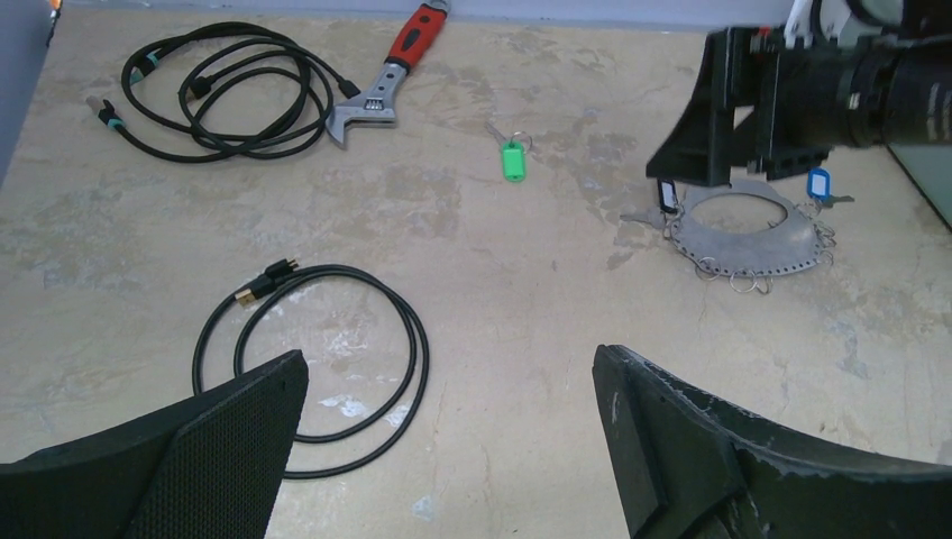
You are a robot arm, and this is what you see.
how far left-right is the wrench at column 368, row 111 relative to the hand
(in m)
0.106 m to the left
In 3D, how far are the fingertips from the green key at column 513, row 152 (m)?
0.381 m
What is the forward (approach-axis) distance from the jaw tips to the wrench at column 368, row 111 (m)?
0.363 m
